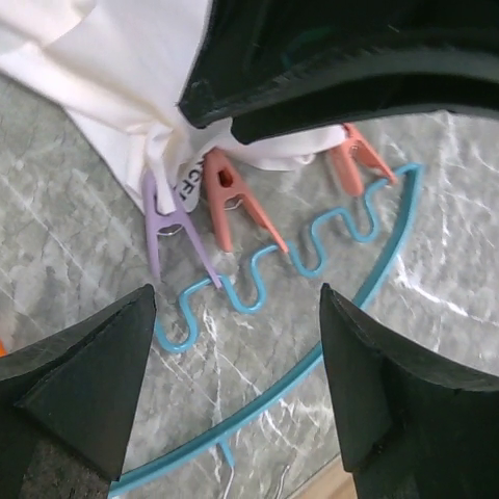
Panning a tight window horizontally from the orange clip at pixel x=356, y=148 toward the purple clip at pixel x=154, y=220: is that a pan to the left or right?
Left
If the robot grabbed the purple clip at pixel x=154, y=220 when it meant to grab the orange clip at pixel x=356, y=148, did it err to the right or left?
Left
